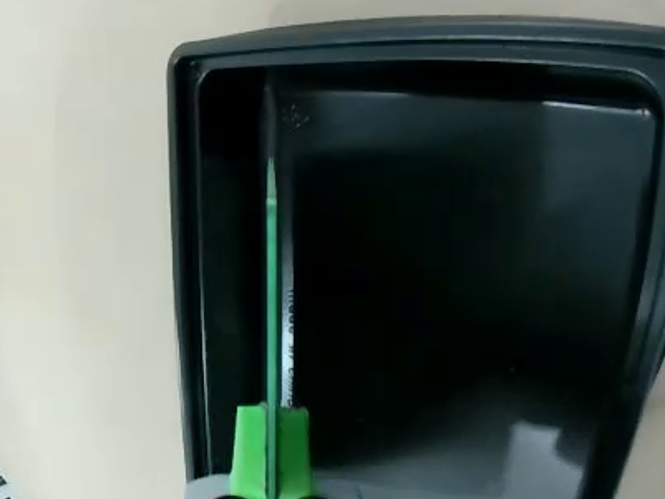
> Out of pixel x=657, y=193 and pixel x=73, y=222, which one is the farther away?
Pixel x=73, y=222
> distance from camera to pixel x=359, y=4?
Approximately 16 cm
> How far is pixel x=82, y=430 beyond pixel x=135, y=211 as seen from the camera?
Approximately 9 cm
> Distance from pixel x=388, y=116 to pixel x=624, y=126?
Approximately 6 cm
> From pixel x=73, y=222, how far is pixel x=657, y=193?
Approximately 27 cm
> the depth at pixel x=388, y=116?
Approximately 16 cm
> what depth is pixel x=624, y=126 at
Approximately 12 cm
